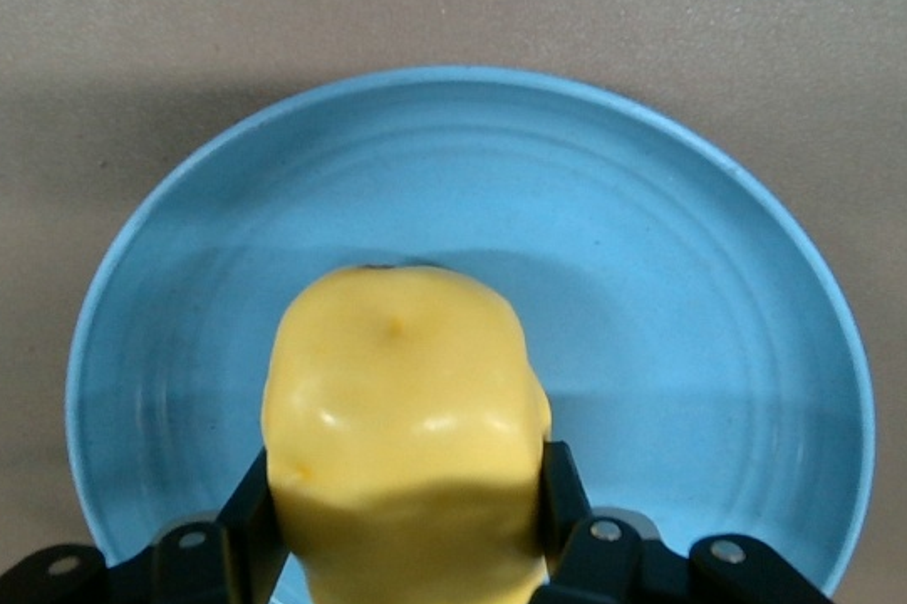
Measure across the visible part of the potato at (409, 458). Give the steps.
True size: about 5.4 cm
Opposite edges: (267, 458), (540, 458)
Size in the image = 540 - 267 = 273 px
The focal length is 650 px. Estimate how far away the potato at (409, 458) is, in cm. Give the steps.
Depth = focal length * true size / size in the image = 650 * 5.4 / 273 = 12.9 cm
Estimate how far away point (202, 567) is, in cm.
10.8
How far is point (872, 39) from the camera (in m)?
0.147
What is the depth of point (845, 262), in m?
0.161
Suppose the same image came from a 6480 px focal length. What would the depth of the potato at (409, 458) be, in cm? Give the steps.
Depth = focal length * true size / size in the image = 6480 * 5.4 / 273 = 128.2 cm
